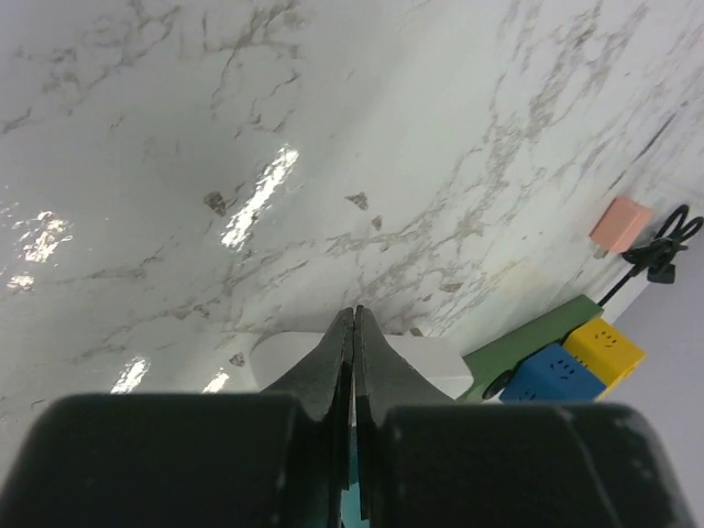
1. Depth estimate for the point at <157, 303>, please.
153 mm
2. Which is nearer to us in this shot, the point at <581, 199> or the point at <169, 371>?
the point at <169, 371>
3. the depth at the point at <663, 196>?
471 mm
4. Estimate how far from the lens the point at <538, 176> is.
267 mm
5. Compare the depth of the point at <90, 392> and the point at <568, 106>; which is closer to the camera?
the point at <90, 392>
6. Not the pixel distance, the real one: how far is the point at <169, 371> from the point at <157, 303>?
40 mm
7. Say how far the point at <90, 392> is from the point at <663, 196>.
552 mm
